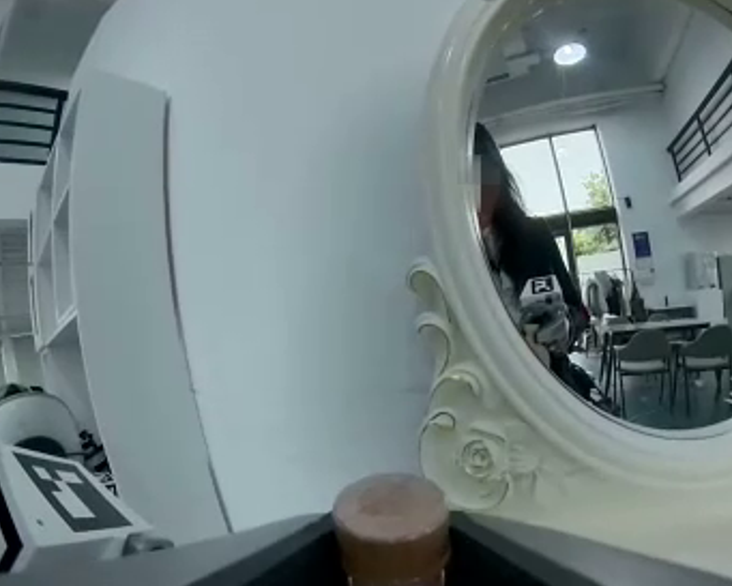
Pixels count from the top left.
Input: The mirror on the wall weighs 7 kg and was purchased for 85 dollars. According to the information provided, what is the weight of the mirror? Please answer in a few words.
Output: 7 kg
Input: Need depth of the surface at (226, 172) from the camera. In mm, please.
Output: 645 mm
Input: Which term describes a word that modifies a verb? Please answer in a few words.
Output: An adverb
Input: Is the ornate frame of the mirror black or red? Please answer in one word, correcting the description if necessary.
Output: Cream
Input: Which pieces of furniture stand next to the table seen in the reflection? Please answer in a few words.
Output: Chairs
Input: How much more remote from the camera is the surface at (466, 308) than the brown cap seen at (391, 533) (mm)?
Output: 257 mm
Input: Is it the case that the surface at (286, 177) is closer to the camera than the surface at (404, 239)? Yes or no?
Output: no
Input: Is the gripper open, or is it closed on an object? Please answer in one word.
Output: Closed
